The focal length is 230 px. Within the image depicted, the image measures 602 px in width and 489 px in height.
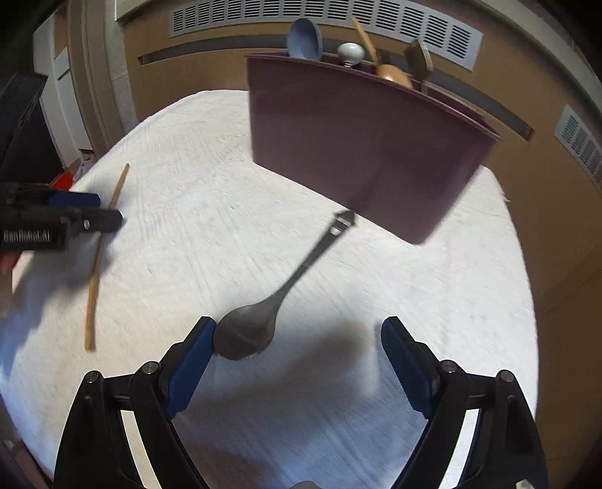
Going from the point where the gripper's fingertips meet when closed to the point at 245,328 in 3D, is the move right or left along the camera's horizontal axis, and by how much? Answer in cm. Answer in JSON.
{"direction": "left", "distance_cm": 2.9}

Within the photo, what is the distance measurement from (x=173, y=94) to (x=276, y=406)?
0.63 metres

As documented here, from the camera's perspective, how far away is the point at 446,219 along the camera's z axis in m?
0.19

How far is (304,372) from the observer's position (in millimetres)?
108

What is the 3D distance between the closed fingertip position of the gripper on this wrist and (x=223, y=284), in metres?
0.05

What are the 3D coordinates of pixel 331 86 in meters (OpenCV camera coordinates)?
(0.019, -0.102, 0.112)

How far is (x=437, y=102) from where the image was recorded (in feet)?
0.28

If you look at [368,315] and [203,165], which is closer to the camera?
[368,315]

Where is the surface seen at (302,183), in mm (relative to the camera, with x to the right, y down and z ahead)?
(3, -60, 188)

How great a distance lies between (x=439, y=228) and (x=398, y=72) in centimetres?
13.8

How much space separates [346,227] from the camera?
167mm

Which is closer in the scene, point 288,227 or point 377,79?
point 377,79

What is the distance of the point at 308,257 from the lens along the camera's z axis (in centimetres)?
14.9

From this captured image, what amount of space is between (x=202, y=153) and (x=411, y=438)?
29.0 cm

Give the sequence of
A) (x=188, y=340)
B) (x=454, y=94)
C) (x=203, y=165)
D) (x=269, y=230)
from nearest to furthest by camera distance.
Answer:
(x=188, y=340) → (x=269, y=230) → (x=203, y=165) → (x=454, y=94)

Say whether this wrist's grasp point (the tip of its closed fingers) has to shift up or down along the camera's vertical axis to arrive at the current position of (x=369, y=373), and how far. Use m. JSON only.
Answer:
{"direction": "down", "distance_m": 0.027}

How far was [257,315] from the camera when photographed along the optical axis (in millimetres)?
123

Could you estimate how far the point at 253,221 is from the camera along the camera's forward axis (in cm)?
16.2

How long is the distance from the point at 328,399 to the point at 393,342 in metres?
0.04

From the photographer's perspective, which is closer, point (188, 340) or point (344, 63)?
point (188, 340)

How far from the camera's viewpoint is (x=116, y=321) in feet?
0.35

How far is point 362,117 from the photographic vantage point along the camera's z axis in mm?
117

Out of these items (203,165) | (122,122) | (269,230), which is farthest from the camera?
(122,122)

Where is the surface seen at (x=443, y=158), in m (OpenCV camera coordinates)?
(0.082, -0.055, 0.105)

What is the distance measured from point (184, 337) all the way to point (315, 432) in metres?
0.09

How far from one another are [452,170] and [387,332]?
98 mm

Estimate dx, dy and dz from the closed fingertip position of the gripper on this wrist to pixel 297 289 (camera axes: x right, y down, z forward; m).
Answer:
(-0.002, -0.016, 0.006)
